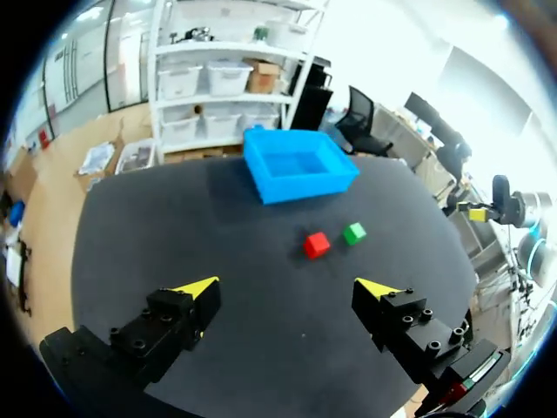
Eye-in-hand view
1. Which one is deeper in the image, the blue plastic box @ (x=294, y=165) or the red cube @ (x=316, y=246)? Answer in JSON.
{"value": "blue plastic box"}
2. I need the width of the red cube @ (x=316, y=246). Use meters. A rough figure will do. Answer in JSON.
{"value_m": 0.04}
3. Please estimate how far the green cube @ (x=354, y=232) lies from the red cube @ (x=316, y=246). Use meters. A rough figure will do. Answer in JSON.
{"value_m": 0.09}
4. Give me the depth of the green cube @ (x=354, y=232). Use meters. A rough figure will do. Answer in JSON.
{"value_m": 0.34}
